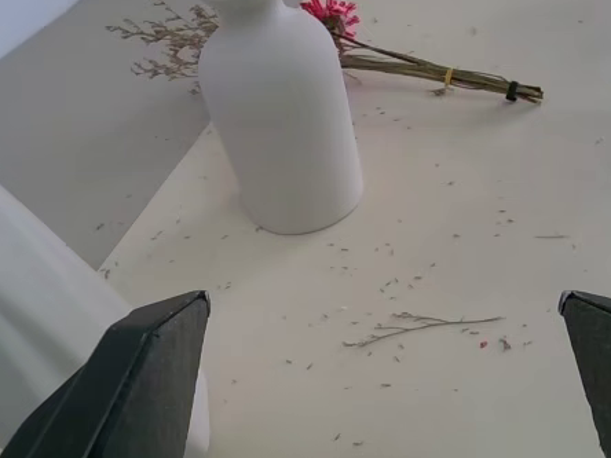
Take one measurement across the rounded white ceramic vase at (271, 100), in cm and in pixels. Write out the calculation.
Physical size ≈ 7.1 cm
Edge pixels: (212, 120), (341, 77)
Size in the image = √((341 − 212)² + (120 − 77)²) = 136 px
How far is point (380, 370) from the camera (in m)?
0.25
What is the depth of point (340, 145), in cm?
30.2
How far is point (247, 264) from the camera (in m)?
0.32
